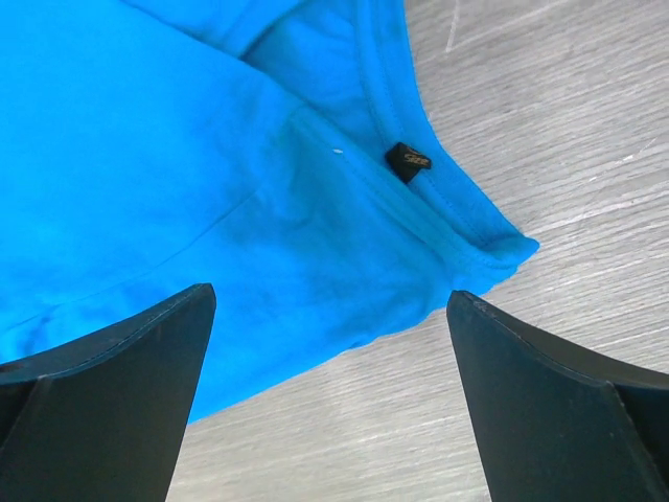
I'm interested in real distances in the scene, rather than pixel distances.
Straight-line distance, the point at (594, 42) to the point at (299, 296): 17.0 centimeters.
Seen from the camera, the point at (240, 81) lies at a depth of 18.3 centimeters.
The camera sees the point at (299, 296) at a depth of 20.3 centimeters.
